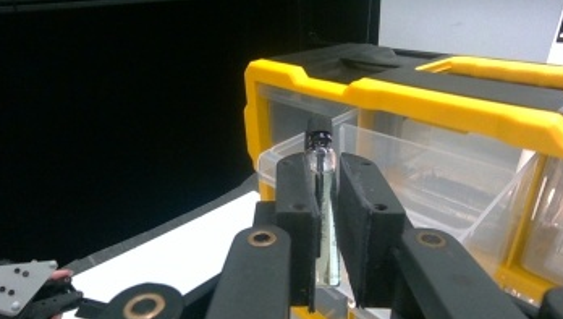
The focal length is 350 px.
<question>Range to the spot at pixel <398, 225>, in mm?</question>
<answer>75 mm</answer>
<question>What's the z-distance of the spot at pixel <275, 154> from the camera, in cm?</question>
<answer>20.7 cm</answer>
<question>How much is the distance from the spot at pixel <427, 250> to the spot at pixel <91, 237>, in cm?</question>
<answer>147.9 cm</answer>
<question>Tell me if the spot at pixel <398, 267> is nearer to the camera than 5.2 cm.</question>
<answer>no</answer>
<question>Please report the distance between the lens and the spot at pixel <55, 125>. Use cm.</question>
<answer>109.9 cm</answer>
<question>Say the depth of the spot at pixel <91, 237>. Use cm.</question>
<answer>132.0 cm</answer>
